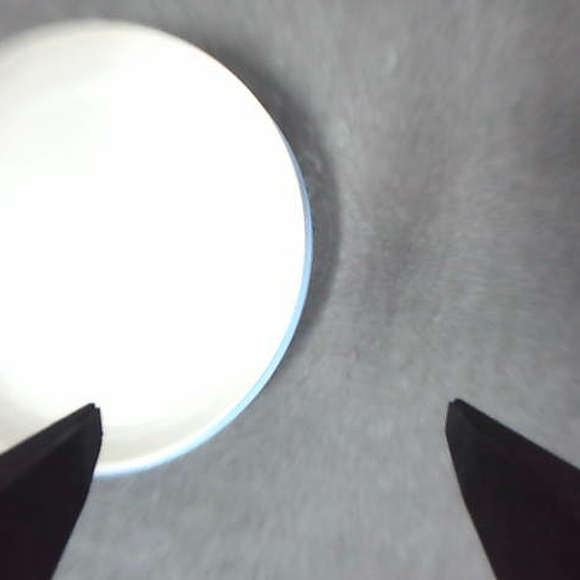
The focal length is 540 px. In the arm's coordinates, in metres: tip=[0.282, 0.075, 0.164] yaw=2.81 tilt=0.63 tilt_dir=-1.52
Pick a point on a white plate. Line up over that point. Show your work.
White plate: at (90, 236)
Going straight down, the gripper lands at: (348, 410)
Gap right in the picture ≈ -0.125 m
Gap up in the picture ≈ 0.085 m
Picture right, in the arm's axes = (cos(yaw), sin(yaw)) = (cos(2.81), sin(2.81)) = (-0.946, 0.326)
Picture up, in the arm's axes = (-sin(yaw), cos(yaw)) = (-0.326, -0.946)
Move = gap right · picture right + gap up · picture up = -0.125 · (-0.946, 0.326) + 0.085 · (-0.326, -0.946) = (0.091, -0.121) m
Goal = tip + move = (0.282, 0.075) + (0.091, -0.121) = (0.373, -0.046) m
Distance to move = √(0.091² + (-0.121)²) = 0.151 m
Lined up already (within 0.02 m)? 0.151 ≥ 0.02, so no
